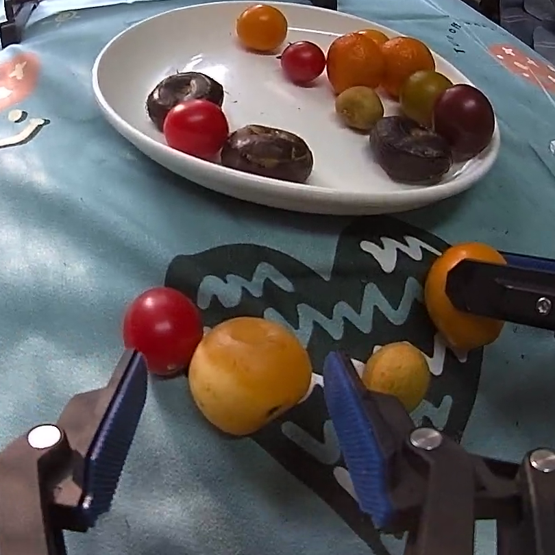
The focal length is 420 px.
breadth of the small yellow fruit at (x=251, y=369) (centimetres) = 3.8
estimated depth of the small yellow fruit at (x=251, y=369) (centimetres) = 12.2
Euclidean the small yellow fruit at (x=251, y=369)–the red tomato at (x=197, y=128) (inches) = 4.6
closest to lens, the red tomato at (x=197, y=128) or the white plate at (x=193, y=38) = red tomato
